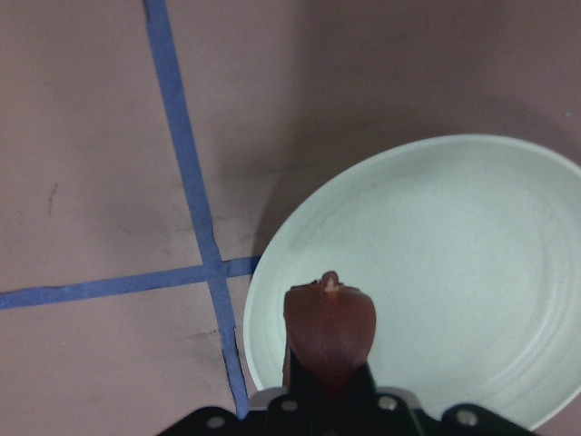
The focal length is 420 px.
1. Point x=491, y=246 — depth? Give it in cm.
Looks like 22.4 cm.
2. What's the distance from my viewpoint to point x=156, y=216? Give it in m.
It's 0.211 m away.
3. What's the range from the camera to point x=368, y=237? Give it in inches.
Approximately 8.6 in.
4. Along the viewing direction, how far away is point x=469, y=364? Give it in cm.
It's about 25.5 cm away.
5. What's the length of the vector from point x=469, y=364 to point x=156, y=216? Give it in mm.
Roughly 202 mm in a straight line.
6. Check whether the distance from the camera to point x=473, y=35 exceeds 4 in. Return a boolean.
true
